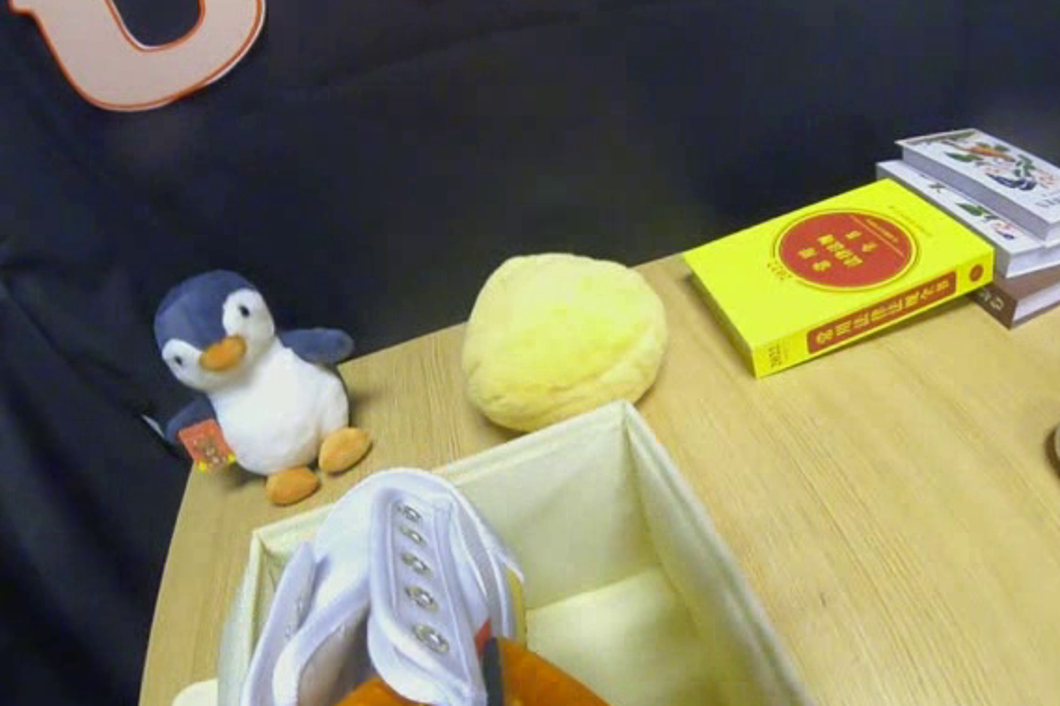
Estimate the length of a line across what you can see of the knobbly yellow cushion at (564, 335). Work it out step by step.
Physical size ~ 15.7 cm
Edges: (462, 355), (666, 317)
Size in pixels = sqrt((666 - 462)**2 + (355 - 317)**2) = 208 px
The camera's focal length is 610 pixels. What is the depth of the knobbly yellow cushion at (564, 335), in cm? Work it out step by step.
Distance from the camera = focal length * physical size / size in pixels = 610 * 15.7 / 208 = 46.0 cm
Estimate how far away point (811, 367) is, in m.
0.45
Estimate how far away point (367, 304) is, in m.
0.77
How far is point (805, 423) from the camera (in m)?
0.41
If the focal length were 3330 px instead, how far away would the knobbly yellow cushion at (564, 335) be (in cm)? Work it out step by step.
Distance from the camera = focal length * physical size / size in pixels = 3330 * 15.7 / 208 = 251.4 cm
